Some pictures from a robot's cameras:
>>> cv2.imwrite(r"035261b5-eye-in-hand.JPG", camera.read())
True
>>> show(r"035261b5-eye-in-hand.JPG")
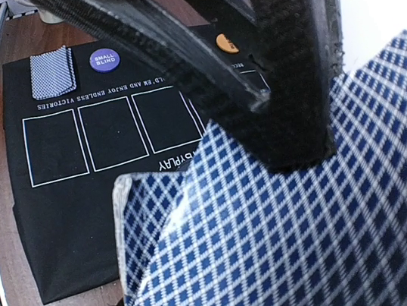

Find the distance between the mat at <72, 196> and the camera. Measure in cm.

Around 26 cm.

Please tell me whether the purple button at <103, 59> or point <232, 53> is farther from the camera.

Point <232, 53>.

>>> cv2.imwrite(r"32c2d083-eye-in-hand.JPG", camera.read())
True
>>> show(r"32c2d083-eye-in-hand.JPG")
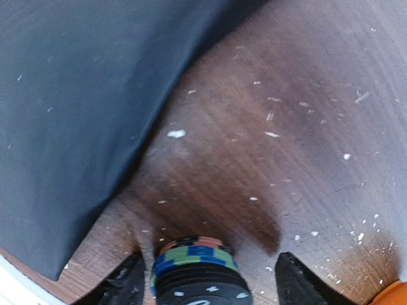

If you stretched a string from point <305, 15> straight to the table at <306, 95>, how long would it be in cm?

Around 3 cm.

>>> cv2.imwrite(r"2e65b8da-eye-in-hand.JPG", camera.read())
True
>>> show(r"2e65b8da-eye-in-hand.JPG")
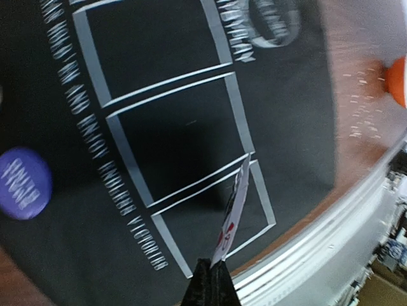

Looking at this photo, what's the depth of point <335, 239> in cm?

Around 35 cm.

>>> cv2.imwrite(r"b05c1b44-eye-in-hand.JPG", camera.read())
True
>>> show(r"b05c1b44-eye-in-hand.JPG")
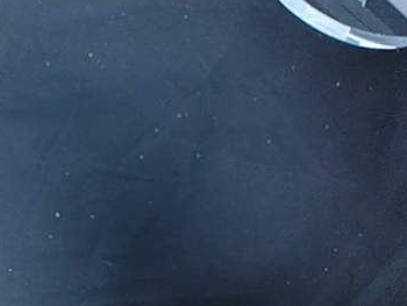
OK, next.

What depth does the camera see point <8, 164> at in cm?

Around 8 cm.

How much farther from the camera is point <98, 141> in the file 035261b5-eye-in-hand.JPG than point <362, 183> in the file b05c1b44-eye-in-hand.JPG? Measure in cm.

22 cm.

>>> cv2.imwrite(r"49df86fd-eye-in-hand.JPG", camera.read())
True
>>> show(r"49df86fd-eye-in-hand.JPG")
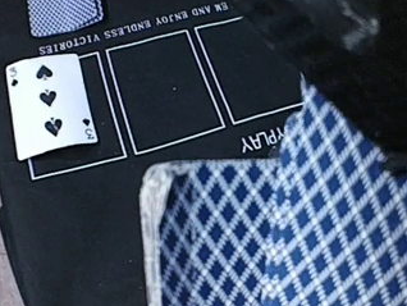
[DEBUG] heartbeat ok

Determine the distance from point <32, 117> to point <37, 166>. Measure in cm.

Around 4 cm.

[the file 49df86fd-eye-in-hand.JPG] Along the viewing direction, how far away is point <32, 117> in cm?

Around 31 cm.

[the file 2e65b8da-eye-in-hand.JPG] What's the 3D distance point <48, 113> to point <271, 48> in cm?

Around 18 cm.

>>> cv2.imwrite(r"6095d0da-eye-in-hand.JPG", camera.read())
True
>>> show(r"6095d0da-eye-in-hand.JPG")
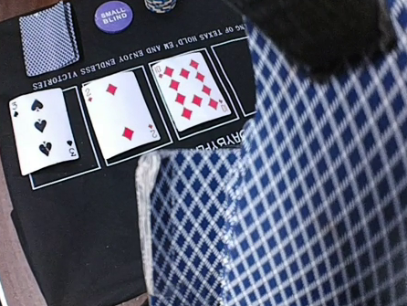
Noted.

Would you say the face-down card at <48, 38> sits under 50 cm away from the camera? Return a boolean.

True

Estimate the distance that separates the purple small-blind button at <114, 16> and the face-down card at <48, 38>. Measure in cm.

Around 8 cm.

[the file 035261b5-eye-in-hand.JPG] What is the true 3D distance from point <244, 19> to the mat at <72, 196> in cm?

Around 26 cm.

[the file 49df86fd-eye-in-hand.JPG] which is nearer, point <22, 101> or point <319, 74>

Point <319, 74>.

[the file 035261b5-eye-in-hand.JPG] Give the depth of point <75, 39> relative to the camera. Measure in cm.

Around 37 cm.

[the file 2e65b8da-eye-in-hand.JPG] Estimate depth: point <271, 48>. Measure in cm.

Around 17 cm.

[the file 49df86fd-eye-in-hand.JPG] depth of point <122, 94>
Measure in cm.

Around 33 cm.

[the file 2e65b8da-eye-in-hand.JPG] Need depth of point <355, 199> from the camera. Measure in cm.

Around 34 cm.

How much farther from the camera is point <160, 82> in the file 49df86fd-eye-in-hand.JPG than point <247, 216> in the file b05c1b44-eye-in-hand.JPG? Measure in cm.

25 cm.

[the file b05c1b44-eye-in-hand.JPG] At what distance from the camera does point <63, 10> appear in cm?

Around 8 cm.

